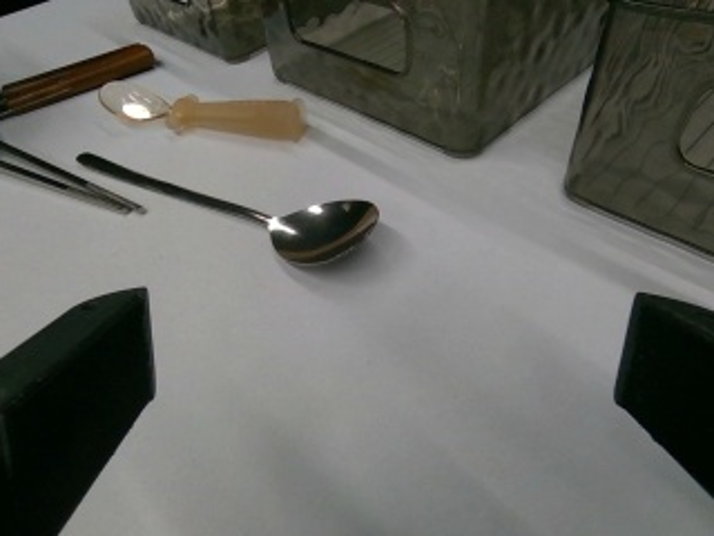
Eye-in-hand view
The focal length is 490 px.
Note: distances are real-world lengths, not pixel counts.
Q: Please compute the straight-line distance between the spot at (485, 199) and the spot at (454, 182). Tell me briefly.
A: The distance is about 1.7cm.
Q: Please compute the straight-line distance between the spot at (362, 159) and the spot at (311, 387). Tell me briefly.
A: The distance is about 12.2cm.
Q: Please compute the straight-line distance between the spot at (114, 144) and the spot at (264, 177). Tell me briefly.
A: The distance is about 10.2cm.
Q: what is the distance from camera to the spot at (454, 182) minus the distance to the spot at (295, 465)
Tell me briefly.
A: Roughly 8.0cm.
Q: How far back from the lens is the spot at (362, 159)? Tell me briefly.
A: Around 23.4cm.
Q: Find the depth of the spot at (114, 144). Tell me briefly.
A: I'd say 26.7cm.
